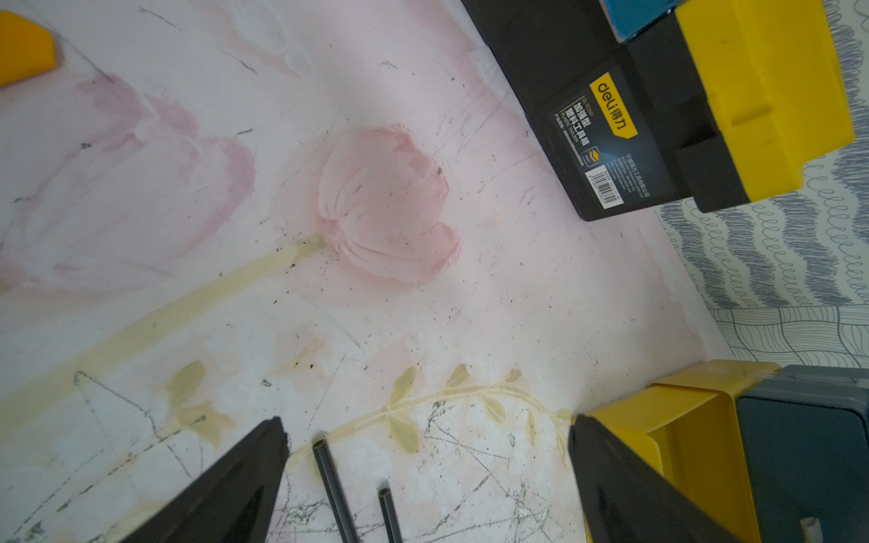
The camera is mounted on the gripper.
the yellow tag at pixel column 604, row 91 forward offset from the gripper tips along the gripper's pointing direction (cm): 22.3
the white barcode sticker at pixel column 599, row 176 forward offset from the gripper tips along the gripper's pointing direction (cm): 23.7
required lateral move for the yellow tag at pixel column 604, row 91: right
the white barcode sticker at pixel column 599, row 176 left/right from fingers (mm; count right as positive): 165
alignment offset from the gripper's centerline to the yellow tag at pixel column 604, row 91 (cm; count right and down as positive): (14.6, -9.4)
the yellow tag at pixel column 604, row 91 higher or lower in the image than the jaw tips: higher
